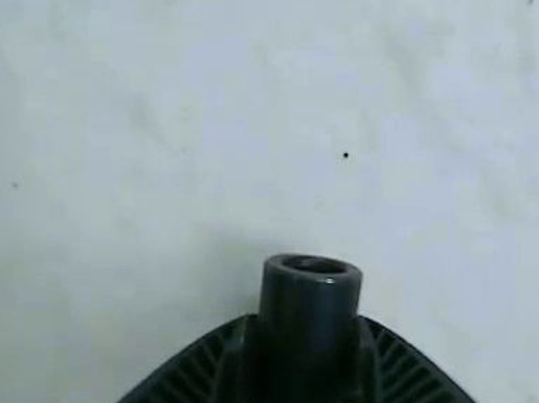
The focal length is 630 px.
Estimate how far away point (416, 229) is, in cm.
13.3
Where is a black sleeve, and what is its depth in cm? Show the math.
Position in the image: (303, 352)
Edges: (247, 357), (373, 357)
Size in pixels = 373 - 247 = 126 px
Physical size ≈ 2.4 cm
Depth = focal length · physical size / size in pixels = 630 · 2.4 / 126 = 12.0 cm
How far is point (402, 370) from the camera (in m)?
0.108
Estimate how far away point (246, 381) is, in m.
0.118
